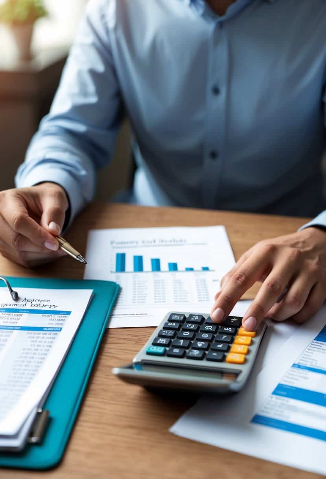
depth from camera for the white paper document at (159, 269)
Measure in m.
0.941 metres or so.

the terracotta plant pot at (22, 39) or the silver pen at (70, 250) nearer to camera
The silver pen, by the look of it.

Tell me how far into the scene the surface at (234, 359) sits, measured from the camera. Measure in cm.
That's 73.6 centimetres.

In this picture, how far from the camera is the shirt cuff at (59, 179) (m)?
It's 1.066 metres away.

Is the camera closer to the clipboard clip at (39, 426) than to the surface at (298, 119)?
Yes.

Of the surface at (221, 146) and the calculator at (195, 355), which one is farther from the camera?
The farther one is the surface at (221, 146).

